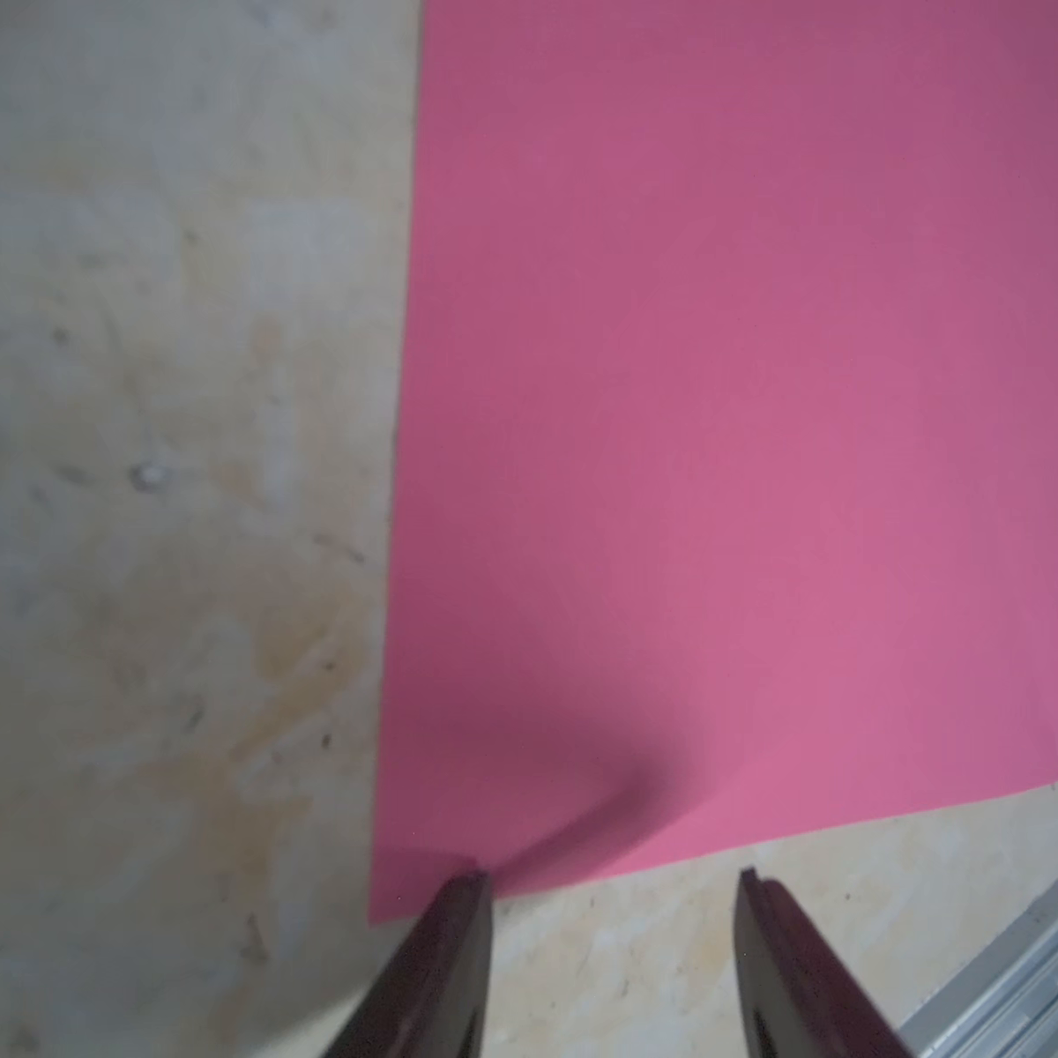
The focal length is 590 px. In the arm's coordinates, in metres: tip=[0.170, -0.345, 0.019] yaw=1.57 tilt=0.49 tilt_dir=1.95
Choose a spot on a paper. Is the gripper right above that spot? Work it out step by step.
Paper: pixel (828, 413)
Where the gripper would land: (574, 861)
Error right in the image: about 0.044 m
Error up in the image: about 0.068 m
Image right, in the arm's axes = (cos(yaw), sin(yaw)) = (cos(1.57), sin(1.57)) = (0.001, 1.000)
Image up, in the arm's axes = (-sin(yaw), cos(yaw)) = (-1.000, 0.001)
Move = error right * image right + error up * image up = 0.044 * (0.001, 1.000) + 0.068 * (-1.000, 0.001) = (-0.068, 0.044) m
New position = tip + move = (0.170, -0.345) + (-0.068, 0.044) = (0.102, -0.301) m
Distance to move = sqrt((-0.068)^2 + 0.044^2) = 0.081 m
Lined up (within 0.02 m)? 0.081 >= 0.02, so no
